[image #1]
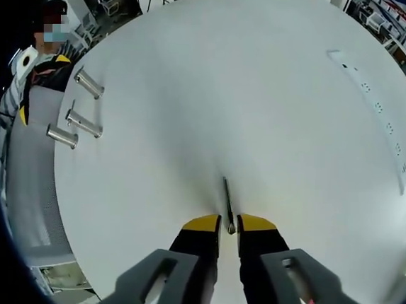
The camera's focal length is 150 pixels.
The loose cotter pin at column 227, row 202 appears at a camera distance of 0.123 m.
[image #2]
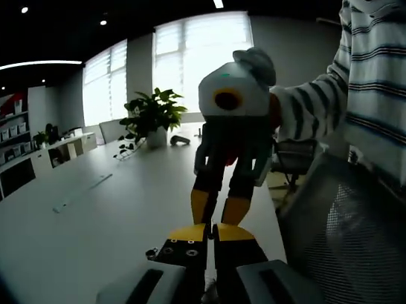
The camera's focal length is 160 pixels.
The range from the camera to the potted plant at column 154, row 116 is 0.865 m.
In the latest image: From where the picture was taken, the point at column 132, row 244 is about 0.236 m away.
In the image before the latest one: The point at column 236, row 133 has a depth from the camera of 0.137 m.
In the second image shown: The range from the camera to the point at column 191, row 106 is 2.528 m.
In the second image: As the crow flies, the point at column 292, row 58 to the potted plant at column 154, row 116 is 2.302 m.
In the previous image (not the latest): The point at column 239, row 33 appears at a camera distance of 0.179 m.
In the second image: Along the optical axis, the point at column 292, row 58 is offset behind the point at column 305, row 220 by 1.639 m.
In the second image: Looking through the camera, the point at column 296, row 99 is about 0.197 m away.
